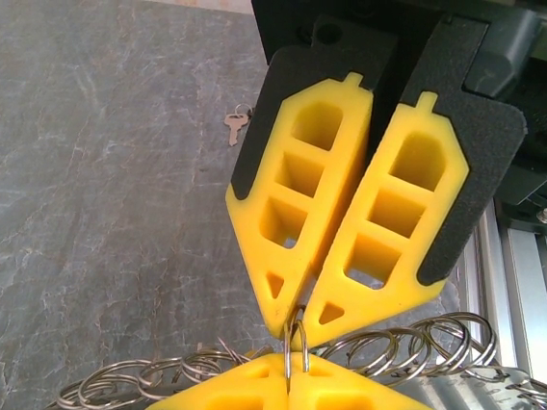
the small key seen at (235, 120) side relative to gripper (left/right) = Left
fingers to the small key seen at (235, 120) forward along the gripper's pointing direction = 345 millimetres
